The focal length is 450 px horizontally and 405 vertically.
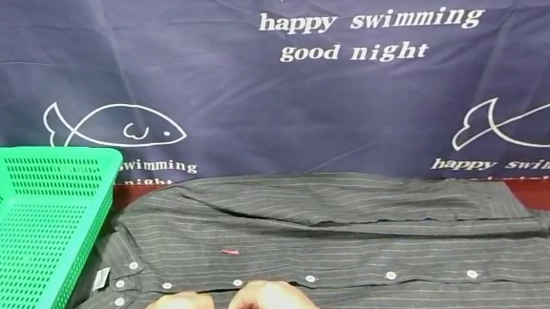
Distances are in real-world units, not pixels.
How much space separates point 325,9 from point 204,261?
1.319 ft

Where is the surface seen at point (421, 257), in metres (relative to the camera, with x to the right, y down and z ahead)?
(0.197, 0.156, 0.652)

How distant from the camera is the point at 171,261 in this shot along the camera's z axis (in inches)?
24.66

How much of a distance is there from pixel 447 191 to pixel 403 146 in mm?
99

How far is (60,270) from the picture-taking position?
0.507m

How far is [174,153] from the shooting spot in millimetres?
724

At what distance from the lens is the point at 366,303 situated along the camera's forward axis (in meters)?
0.581

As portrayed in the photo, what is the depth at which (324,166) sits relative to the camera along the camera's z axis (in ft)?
2.445

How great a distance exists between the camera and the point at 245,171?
770mm

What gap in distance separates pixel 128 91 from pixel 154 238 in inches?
9.77

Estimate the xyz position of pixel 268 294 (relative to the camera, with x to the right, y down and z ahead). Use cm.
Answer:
(-0.8, 16.2, 47.5)

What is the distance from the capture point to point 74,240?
0.546 meters

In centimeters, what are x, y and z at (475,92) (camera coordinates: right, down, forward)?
(26.5, -9.3, 64.3)

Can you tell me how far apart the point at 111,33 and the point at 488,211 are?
0.589 m

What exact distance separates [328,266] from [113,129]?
0.400 metres

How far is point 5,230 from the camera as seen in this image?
0.682m

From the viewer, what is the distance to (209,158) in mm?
738
